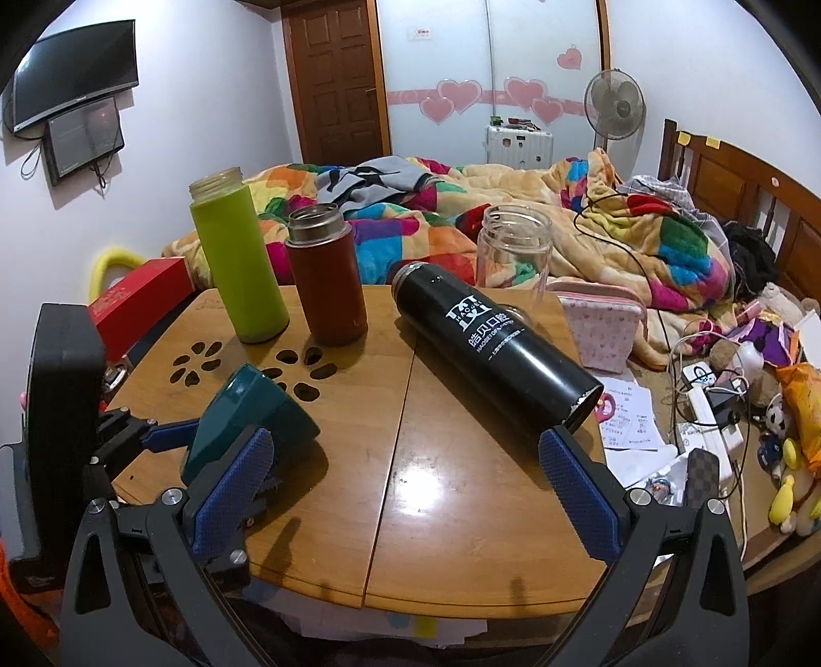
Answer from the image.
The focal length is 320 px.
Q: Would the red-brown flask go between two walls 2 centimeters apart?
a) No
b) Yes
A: a)
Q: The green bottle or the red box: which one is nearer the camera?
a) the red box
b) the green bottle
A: b)
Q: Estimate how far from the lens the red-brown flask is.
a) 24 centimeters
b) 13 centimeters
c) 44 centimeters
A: a)
